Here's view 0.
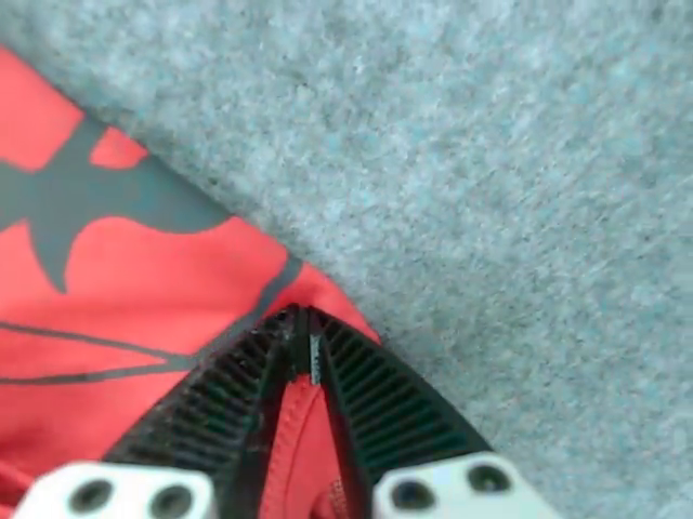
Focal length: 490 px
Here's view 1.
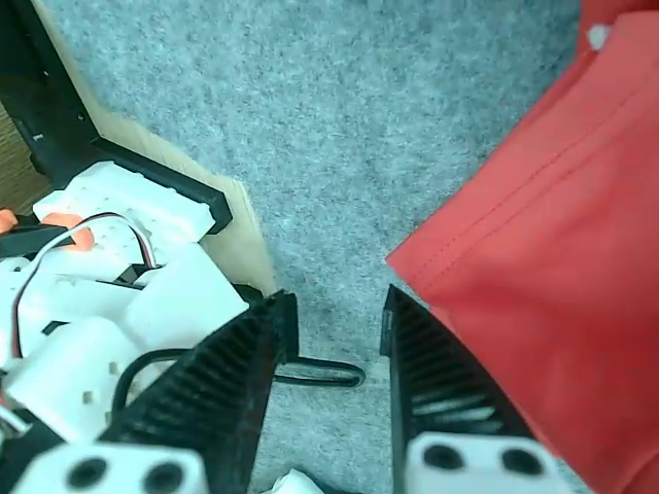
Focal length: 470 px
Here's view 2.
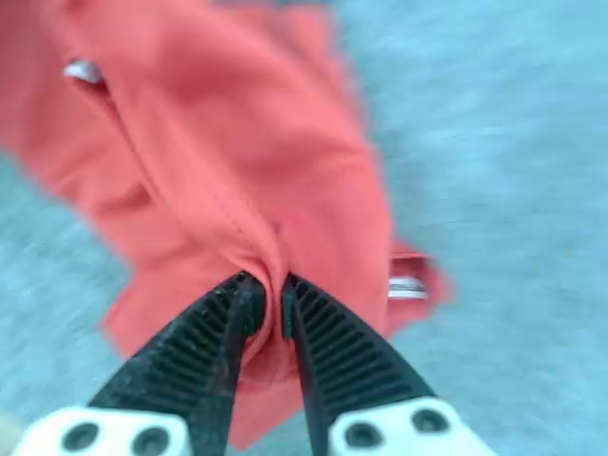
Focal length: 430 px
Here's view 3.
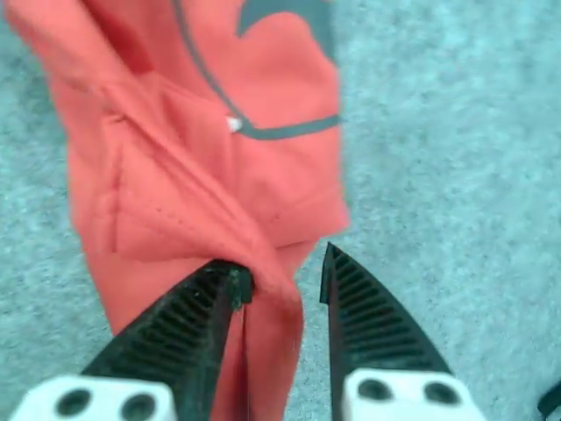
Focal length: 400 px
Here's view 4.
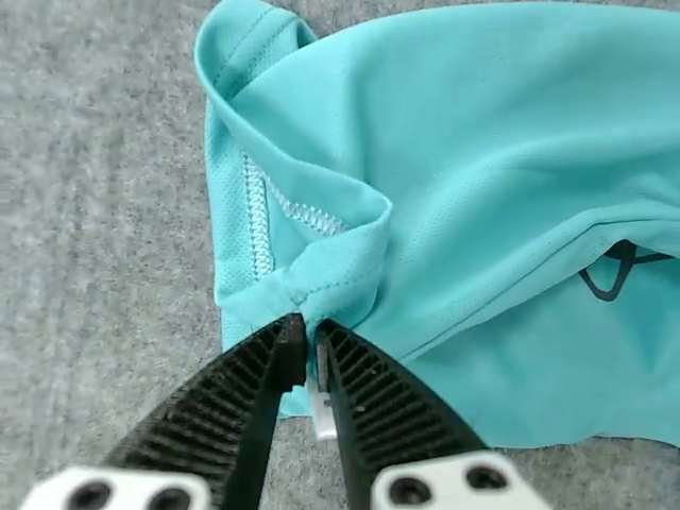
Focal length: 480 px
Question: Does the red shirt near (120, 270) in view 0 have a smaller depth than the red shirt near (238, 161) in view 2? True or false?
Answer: True

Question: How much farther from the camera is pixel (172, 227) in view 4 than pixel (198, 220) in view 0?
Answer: 7.2 centimeters

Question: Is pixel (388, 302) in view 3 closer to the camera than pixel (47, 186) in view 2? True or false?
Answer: True

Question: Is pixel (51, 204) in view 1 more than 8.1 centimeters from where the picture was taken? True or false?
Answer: True

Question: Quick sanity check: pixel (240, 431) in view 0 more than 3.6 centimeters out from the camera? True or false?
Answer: True

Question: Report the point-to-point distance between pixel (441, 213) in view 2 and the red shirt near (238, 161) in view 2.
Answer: Around 10.7 centimeters

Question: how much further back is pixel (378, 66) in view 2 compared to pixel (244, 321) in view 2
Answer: Around 7.3 centimeters

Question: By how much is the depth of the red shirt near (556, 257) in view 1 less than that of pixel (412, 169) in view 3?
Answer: 4.4 centimeters

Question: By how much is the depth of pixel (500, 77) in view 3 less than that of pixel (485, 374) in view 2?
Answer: 6.2 centimeters

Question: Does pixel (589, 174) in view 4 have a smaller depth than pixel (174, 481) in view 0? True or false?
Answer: False

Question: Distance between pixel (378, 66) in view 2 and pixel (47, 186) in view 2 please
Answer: Around 15.2 centimeters

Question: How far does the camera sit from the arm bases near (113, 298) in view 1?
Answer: Around 17.6 centimeters

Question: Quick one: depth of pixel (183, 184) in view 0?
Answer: Around 10.2 centimeters

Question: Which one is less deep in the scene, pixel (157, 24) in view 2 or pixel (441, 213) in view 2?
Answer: Pixel (157, 24) in view 2

